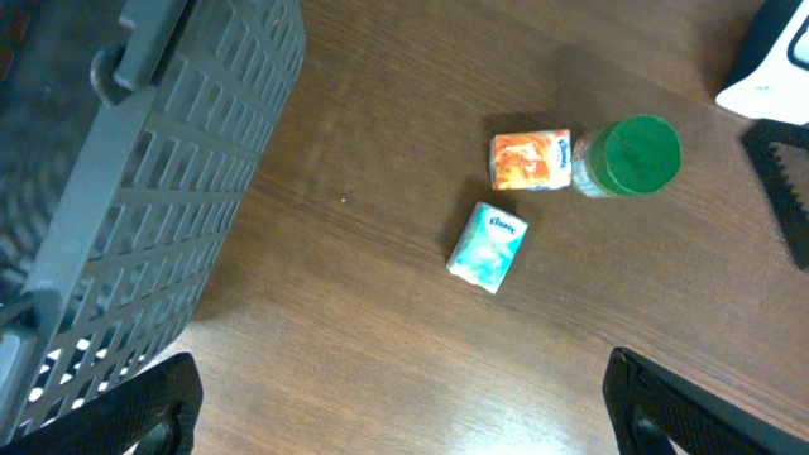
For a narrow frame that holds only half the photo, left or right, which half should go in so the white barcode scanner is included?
right
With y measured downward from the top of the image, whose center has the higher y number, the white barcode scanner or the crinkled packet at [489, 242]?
the crinkled packet
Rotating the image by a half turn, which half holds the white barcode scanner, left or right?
left
